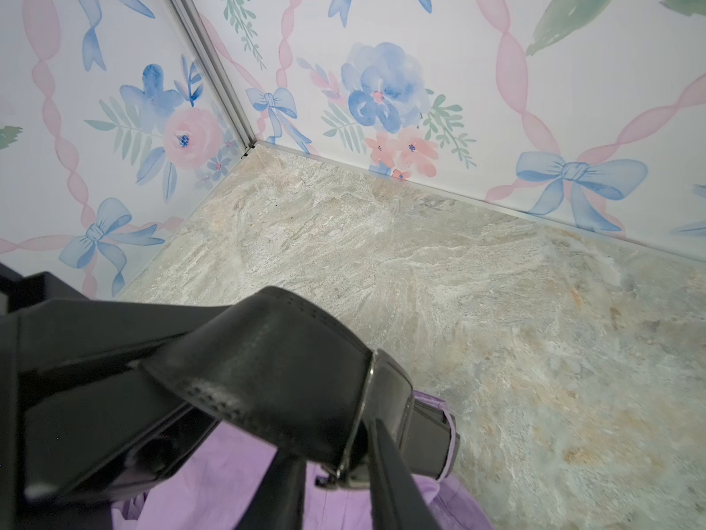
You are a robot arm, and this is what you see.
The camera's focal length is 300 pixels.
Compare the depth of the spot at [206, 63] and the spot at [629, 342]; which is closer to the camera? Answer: The spot at [629, 342].
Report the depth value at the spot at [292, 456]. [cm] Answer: 7.1 cm.
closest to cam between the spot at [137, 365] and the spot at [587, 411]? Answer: The spot at [137, 365].
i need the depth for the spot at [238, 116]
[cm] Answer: 71.2 cm.
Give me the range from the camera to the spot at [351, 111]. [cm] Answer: 54.7 cm.
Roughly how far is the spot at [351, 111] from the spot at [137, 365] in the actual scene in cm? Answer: 55.3 cm.
